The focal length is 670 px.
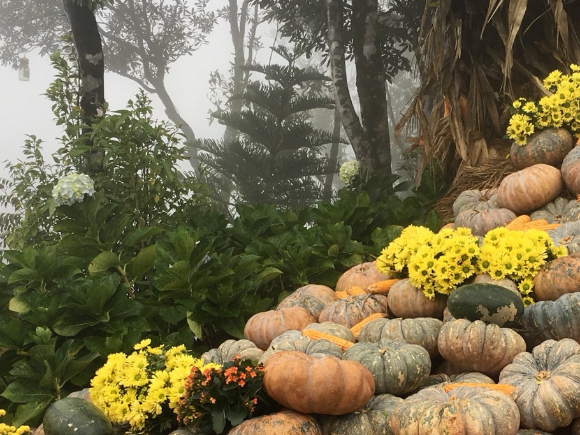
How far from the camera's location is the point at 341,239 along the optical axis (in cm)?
398

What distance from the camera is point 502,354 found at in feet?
7.95

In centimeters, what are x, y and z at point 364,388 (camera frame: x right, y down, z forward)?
(25, 56, 218)

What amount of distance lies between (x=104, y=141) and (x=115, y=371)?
332 cm

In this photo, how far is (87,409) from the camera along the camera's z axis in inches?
94.9

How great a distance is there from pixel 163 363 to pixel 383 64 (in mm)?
7301

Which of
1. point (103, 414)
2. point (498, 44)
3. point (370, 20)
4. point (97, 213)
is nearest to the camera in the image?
point (103, 414)

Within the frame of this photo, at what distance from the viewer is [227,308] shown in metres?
3.23

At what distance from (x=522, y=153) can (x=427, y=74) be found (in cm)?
162

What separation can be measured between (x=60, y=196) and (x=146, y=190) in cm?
70

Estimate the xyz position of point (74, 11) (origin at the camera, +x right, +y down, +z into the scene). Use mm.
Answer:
(-1861, -1808, 6629)

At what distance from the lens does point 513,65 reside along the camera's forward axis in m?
5.15

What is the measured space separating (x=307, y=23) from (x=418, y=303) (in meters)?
8.79

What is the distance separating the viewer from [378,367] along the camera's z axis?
7.88 feet

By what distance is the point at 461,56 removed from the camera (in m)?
5.44

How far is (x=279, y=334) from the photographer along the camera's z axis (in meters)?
2.94

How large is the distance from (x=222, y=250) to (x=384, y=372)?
5.92 feet

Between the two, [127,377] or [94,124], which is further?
[94,124]

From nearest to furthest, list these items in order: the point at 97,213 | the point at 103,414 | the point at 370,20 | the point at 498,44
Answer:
1. the point at 103,414
2. the point at 97,213
3. the point at 498,44
4. the point at 370,20

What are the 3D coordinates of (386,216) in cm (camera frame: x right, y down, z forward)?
(67, -1, 462)

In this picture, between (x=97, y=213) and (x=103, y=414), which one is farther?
(x=97, y=213)

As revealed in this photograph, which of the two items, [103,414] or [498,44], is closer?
[103,414]

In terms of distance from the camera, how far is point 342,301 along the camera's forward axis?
313 centimetres
